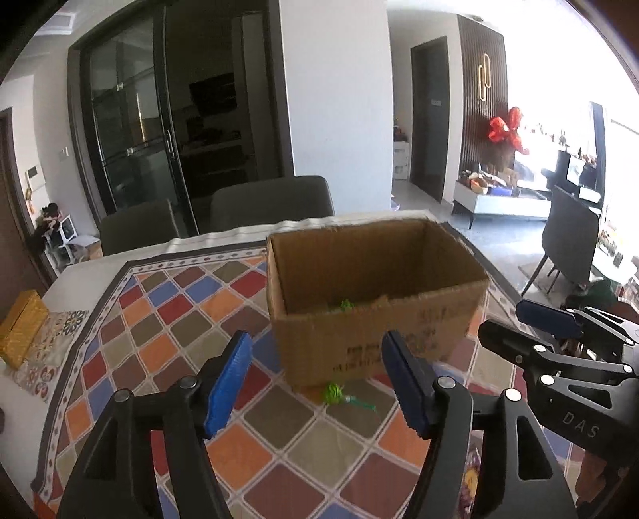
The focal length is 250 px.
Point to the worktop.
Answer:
(92, 263)

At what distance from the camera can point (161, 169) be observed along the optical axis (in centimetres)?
127.2

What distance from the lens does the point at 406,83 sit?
252.4cm

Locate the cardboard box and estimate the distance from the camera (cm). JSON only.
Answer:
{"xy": [375, 315], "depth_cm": 20.6}

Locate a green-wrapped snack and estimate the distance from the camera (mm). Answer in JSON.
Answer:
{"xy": [334, 393], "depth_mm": 262}

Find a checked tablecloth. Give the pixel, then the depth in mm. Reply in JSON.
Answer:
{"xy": [255, 451], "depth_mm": 222}

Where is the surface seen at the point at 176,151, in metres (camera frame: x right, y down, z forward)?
(-0.868, -0.748, 1.216)

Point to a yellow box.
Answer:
(19,328)

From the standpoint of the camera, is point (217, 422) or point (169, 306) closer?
point (217, 422)

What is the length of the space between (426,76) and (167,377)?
3.72m

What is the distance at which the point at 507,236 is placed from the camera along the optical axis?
76.45 inches

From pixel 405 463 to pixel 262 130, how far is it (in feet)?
5.21

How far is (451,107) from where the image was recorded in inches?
72.96

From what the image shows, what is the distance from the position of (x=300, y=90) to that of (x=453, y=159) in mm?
1908

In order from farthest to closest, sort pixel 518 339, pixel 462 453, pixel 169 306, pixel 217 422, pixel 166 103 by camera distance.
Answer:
pixel 166 103 > pixel 169 306 > pixel 518 339 > pixel 217 422 > pixel 462 453

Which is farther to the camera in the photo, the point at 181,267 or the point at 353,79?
the point at 353,79

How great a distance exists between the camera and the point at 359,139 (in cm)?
123.1

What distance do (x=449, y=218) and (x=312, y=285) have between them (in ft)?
7.98

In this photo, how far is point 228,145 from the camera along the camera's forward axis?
2740 mm

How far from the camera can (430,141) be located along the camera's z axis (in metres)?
2.69

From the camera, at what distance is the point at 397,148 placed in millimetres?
3052

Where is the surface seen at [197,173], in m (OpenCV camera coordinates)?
(-1.629, -1.343, 2.885)
